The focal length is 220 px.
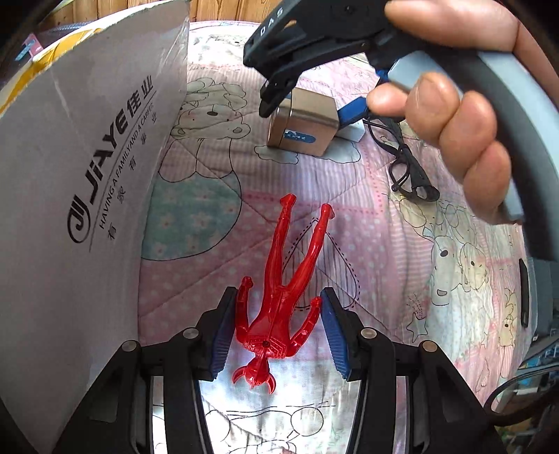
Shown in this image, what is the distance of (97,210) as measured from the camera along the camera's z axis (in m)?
0.06

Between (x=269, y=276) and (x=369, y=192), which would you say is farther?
(x=369, y=192)

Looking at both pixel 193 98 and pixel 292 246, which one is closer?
pixel 292 246

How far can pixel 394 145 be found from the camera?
23.6 centimetres

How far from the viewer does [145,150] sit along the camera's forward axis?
0.351ft

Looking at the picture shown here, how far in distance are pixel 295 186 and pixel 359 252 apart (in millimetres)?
75

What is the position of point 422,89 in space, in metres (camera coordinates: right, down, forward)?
(0.056, -0.057, 0.055)

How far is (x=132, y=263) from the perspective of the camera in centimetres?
10.1

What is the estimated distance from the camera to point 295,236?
15.6 centimetres

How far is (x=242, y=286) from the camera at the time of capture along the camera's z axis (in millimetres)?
121

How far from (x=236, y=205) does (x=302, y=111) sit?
91mm

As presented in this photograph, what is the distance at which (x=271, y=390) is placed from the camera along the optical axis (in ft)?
0.37

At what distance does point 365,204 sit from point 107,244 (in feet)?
0.64

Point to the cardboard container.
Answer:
(87, 157)

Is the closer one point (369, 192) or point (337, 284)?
point (337, 284)

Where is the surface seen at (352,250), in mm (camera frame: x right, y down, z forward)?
(58, 11, 163)

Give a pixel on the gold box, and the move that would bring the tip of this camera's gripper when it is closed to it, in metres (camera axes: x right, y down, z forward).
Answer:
(304,126), offset (0.020, -0.124, 0.026)

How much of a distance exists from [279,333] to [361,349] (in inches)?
1.79

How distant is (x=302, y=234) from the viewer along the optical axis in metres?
0.16
